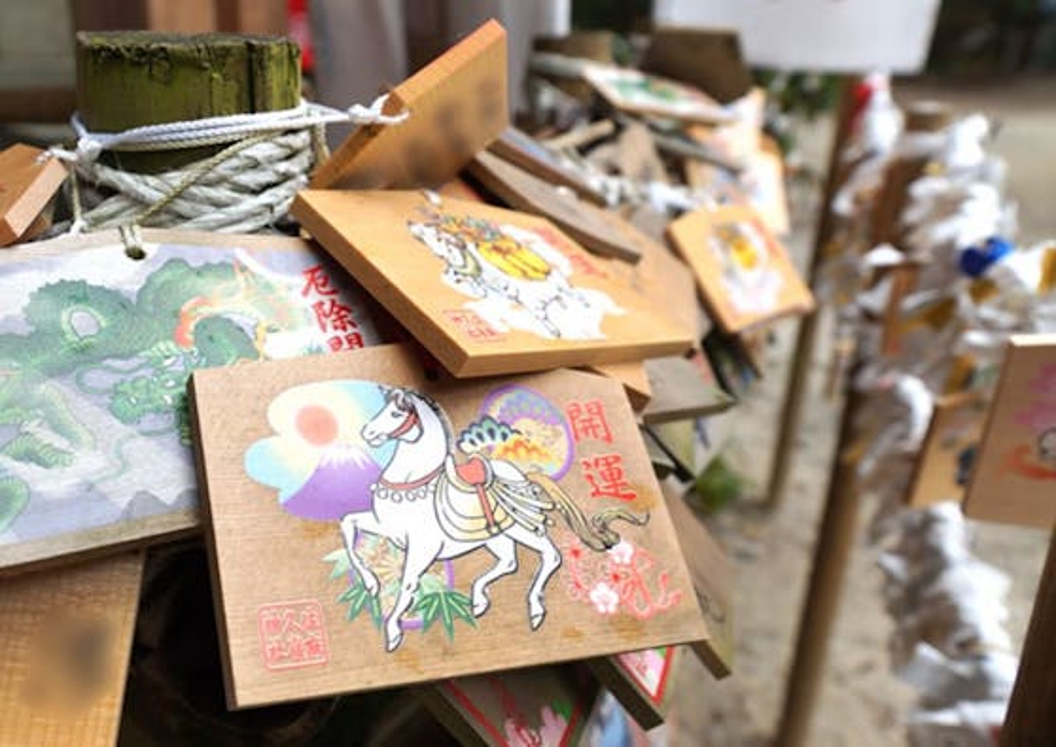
Operator: Tell me if the green moss-covered post is beyond 0.81 m from the camera.
Robot: No.
Operator: Along the viewing direction, how far away is the point at (33, 260)?
Robot: 0.522 m.
Operator: Please compute the straight-line distance between the point at (33, 260) and the green moss-covered post @ (180, 84).
Robot: 0.089 m.
Operator: How far back from the lens is the point at (262, 496)?
Robot: 0.490 m.
Operator: Estimate the distance from the camera to the point at (171, 458).
Robot: 0.499 m.
